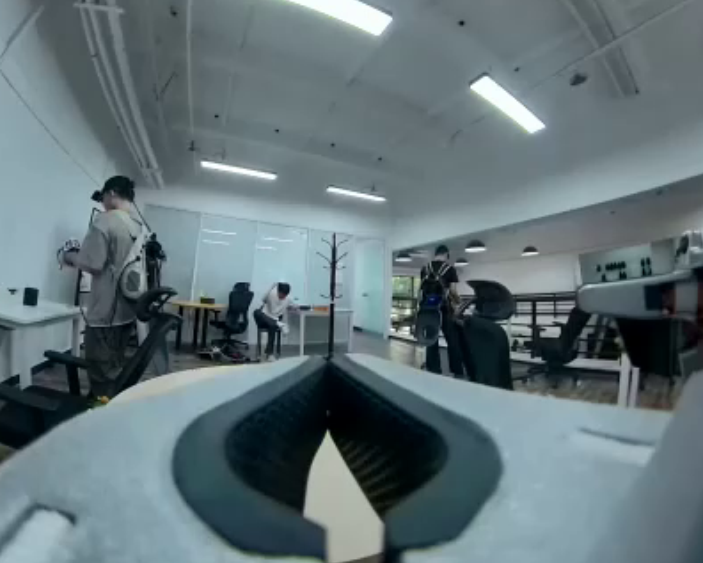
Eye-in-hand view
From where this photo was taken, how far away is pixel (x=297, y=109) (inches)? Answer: 136.4
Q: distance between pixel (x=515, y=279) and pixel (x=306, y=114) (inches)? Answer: 196.6
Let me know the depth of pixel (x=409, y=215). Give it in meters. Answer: 5.936
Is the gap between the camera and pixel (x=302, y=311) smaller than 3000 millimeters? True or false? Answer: False
